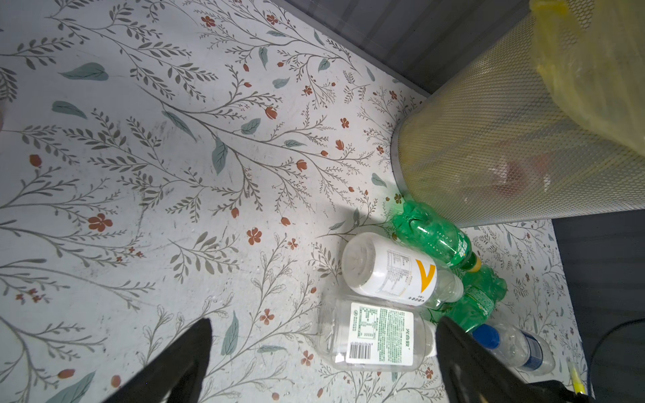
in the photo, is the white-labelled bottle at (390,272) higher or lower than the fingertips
The white-labelled bottle at (390,272) is higher in the photo.
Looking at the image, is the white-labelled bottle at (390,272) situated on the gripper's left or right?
Should be right.
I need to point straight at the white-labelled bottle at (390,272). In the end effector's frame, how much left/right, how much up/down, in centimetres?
Go 7.4 cm right and 8.1 cm down.
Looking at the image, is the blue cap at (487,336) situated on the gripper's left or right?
Should be right.
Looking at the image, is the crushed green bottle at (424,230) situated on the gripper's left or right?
Should be right.
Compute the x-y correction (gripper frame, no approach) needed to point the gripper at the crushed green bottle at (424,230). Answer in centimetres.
Shift 14.2 cm right and 8.3 cm down.
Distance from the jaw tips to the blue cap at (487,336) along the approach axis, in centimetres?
15.1 cm forward.
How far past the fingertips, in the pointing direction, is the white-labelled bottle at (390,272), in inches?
Around 4.7 in forward.
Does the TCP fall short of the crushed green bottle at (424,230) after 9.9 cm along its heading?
Yes
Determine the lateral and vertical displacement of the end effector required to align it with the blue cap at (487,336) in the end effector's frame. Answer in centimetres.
You'd move 24.7 cm right and 23.0 cm down.
